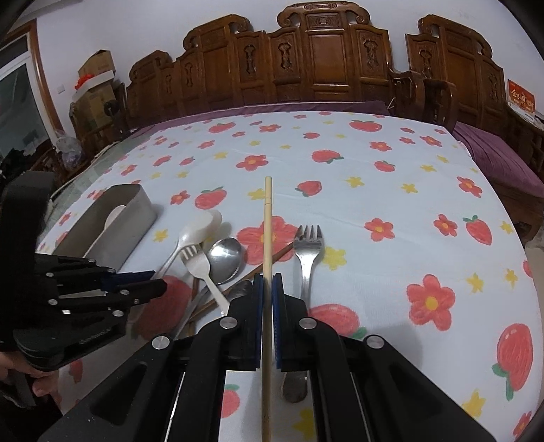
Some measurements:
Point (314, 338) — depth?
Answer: About 7.1cm
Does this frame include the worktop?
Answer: Yes
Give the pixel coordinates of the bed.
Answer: I can't find the bed in this picture.
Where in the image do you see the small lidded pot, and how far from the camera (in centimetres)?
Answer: The camera can't see the small lidded pot from here.
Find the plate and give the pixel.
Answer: I can't answer that: there isn't a plate in the photo.
